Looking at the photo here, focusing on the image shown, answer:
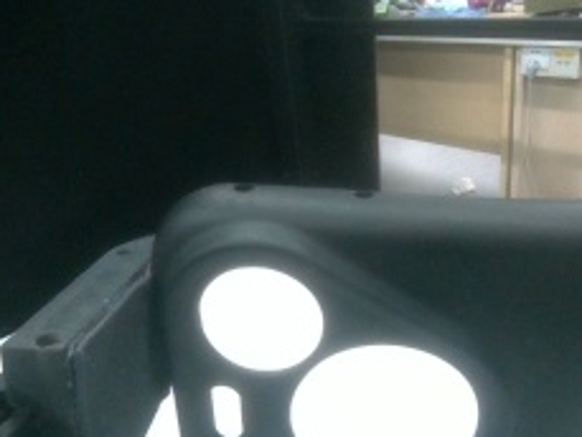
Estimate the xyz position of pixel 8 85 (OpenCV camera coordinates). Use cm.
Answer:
(-53.9, -25.7, 112.9)

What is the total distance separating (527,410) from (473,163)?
7.335 feet

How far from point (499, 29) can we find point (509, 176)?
0.735 metres

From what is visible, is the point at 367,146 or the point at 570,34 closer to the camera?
the point at 570,34

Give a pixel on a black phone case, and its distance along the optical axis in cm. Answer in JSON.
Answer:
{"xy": [410, 349], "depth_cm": 8.0}

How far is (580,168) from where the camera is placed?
1524mm

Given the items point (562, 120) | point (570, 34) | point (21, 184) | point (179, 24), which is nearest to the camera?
point (570, 34)

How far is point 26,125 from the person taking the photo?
3.813 ft

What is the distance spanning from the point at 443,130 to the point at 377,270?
1.819 metres

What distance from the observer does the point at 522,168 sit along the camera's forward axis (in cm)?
165.2

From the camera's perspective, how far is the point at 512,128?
5.297 feet

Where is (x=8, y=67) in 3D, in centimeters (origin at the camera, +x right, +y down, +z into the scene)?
(-53.7, -29.1, 112.5)

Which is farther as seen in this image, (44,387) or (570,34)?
(570,34)

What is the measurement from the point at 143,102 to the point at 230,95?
0.823 feet

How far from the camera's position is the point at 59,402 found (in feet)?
0.233

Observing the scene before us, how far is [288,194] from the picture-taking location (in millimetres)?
83

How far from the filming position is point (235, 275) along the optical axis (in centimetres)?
8.0

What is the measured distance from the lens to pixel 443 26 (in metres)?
1.136
